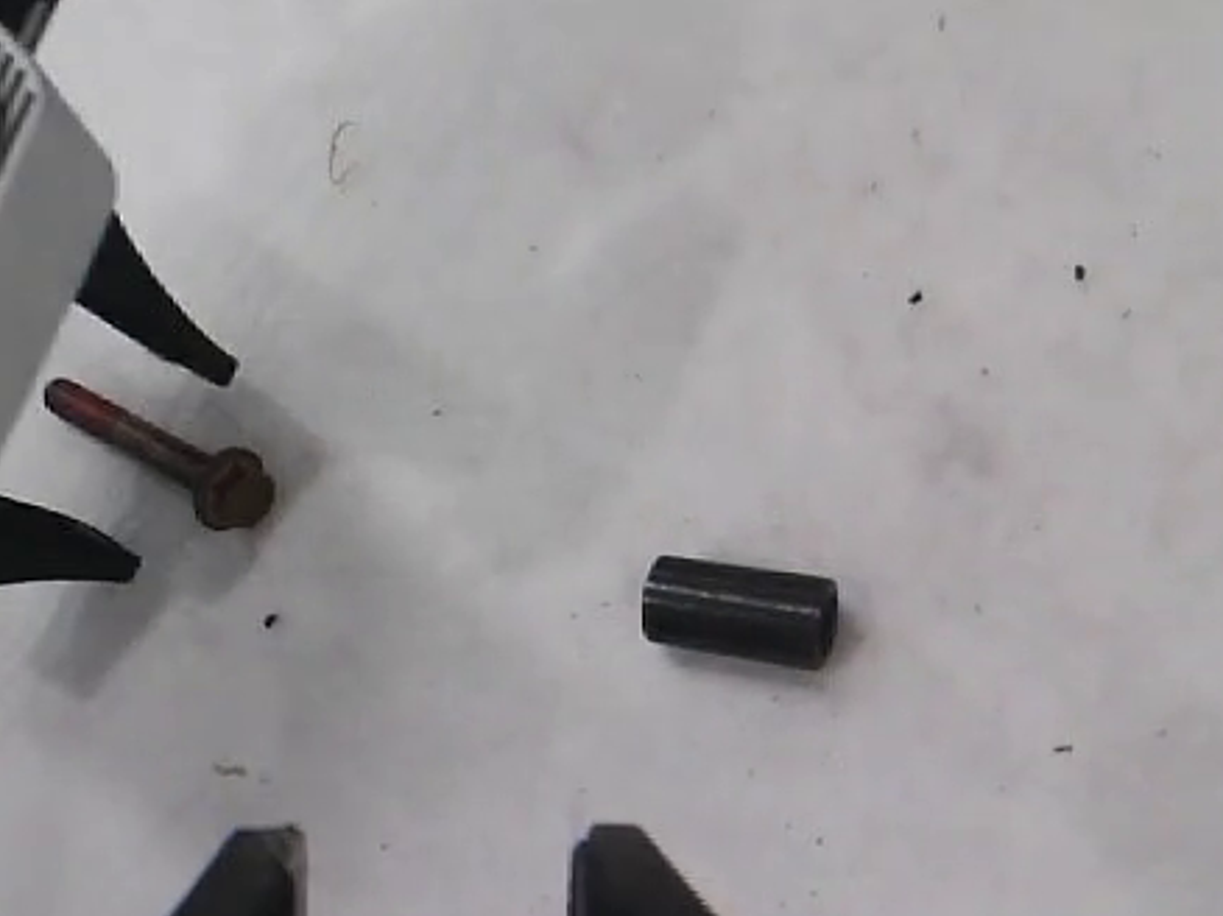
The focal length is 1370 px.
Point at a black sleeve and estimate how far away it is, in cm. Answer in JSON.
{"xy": [744, 615], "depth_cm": 25.6}
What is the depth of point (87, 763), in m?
0.328
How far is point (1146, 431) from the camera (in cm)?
24.9
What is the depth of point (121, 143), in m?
0.365
